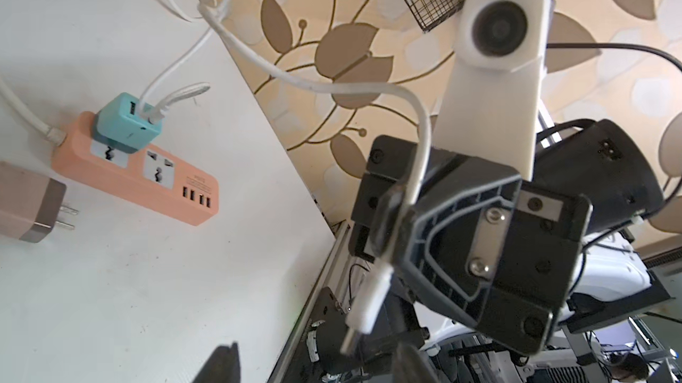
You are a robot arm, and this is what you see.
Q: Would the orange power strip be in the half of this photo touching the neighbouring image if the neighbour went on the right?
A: No
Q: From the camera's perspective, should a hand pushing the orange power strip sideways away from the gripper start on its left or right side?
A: Right
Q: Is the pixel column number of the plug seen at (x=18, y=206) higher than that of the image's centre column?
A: No
